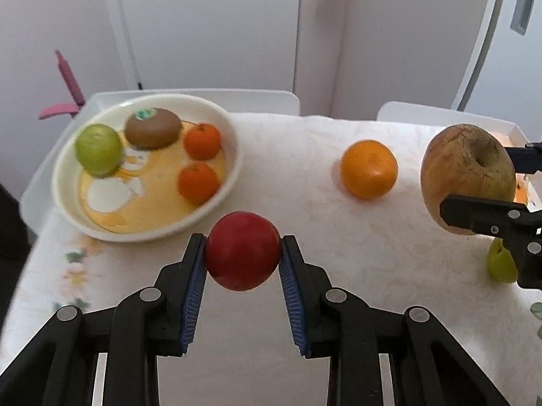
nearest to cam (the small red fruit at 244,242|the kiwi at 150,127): small red fruit
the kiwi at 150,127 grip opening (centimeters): 4.4
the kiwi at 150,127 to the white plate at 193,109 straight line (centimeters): 6.2
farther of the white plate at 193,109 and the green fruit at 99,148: white plate
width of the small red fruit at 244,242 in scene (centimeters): 2.9
